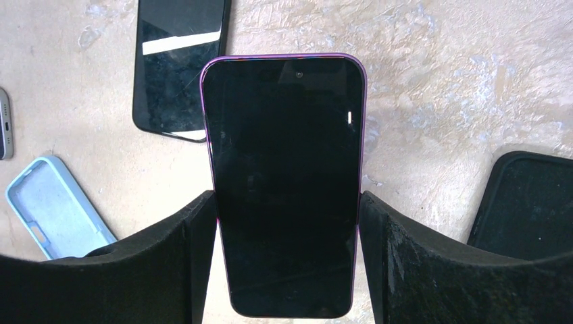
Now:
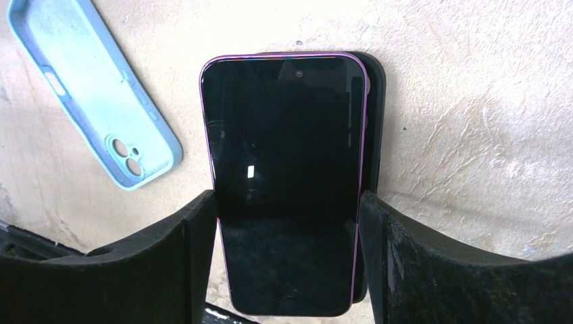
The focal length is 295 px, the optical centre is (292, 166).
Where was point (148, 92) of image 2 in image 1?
[116, 235]
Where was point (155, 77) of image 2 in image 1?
[121, 226]
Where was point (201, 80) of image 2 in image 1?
moved
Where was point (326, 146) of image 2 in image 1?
moved
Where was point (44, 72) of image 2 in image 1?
[29, 226]
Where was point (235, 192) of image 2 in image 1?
moved
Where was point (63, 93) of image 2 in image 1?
[44, 240]
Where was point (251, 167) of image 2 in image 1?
moved
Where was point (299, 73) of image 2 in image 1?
moved
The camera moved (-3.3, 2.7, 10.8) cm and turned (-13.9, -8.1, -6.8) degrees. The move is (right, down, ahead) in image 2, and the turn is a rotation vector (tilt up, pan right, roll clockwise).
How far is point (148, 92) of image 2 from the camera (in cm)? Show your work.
Match in image 1: (116, 235)
Lens distortion: small
With the camera's turn undone = (116, 235) rotated by (13.9, 8.1, 6.8) degrees = (169, 143)
Parallax in y = 143 - 92 = 51 px
Pixels from centre = 143 - 166 = -23 px
Depth = (focal length * move down - pixels from centre * move ahead) / parallax = (295 * 2.7 - (-23) * 10.8) / 51 = (796.5 - (-248.4)) / 51 = 1044.9 / 51 = 20.5 cm
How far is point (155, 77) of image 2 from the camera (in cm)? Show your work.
Match in image 1: (121, 226)
Lens distortion: small
With the camera's turn undone = (121, 226) rotated by (13.9, 8.1, 6.8) degrees = (173, 135)
Parallax in y = 135 - 77 = 58 px
Pixels from centre = 135 - 166 = -31 px
Depth = (focal length * move down - pixels from centre * move ahead) / parallax = (295 * 2.7 - (-31) * 10.8) / 58 = (796.5 - (-334.8)) / 58 = 1131.3 / 58 = 19.5 cm
